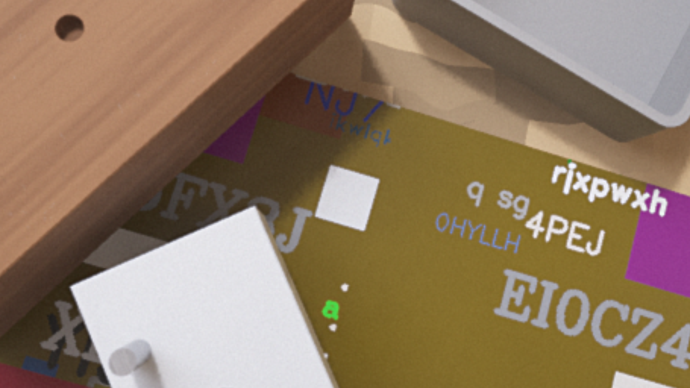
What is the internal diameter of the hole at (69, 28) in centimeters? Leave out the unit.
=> 0.7
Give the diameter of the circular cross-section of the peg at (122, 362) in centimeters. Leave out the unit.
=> 0.7
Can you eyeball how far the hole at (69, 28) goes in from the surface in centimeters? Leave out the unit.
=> 0.6
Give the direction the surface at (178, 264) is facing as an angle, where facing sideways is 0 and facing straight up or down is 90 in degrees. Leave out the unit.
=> 90
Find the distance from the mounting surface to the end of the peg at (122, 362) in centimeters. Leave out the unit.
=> 1.9
